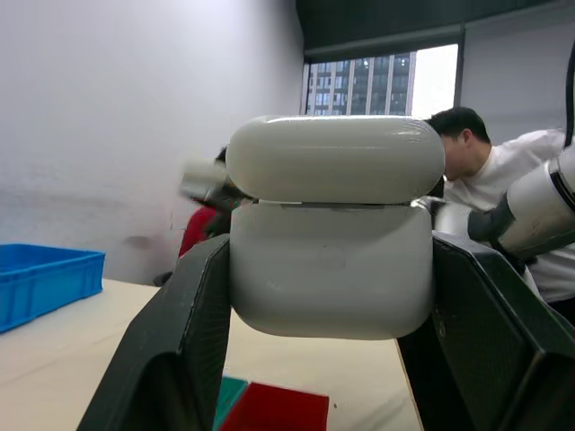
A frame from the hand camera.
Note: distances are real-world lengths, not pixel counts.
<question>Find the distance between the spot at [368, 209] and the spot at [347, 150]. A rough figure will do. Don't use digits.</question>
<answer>Seventeen millimetres</answer>
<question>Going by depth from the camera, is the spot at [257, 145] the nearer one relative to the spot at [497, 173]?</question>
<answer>Yes</answer>
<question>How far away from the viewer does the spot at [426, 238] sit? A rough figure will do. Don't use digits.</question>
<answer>Eighty-six millimetres</answer>
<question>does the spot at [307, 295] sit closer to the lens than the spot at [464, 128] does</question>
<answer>Yes</answer>
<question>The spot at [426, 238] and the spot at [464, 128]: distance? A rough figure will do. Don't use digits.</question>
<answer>One thousand twenty-eight millimetres</answer>
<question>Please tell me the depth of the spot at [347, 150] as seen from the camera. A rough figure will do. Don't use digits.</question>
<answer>Seventy-nine millimetres</answer>
